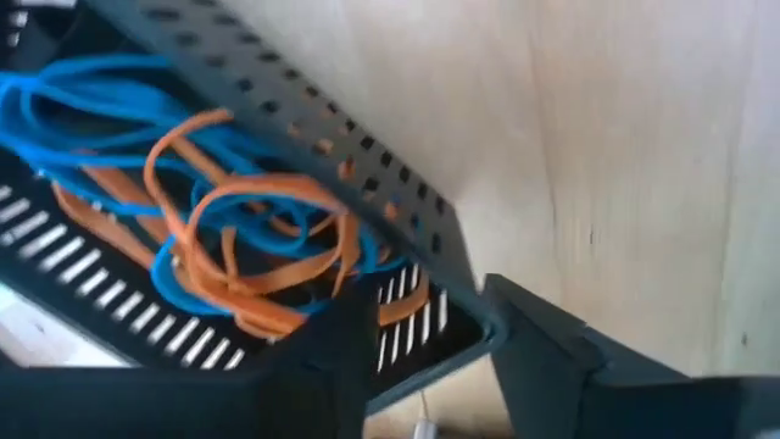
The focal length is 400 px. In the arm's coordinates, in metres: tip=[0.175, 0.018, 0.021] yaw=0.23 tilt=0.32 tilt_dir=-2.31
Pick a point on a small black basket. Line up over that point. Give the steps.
Small black basket: at (63, 267)
Where the gripper would land: (433, 281)
Error right in the image ≈ -0.123 m
Error up in the image ≈ -0.007 m, ignoring height (the point only appears above the landing spot because of the viewpoint)
Image right, in the arm's axes = (cos(yaw), sin(yaw)) = (cos(0.23), sin(0.23)) = (0.974, 0.228)
Image up, in the arm's axes = (-sin(yaw), cos(yaw)) = (-0.228, 0.974)
Move = error right × image right + error up × image up = -0.123 × (0.974, 0.228) + (-0.007) × (-0.228, 0.974) = (-0.118, -0.035) m
Target = tip + move = (0.175, 0.018) + (-0.118, -0.035) = (0.057, -0.017) m
Length of the move = √((-0.118)² + (-0.035)²) = 0.123 m
Lined up before the move (within 0.02 m)? 0.123 ≥ 0.02, so no
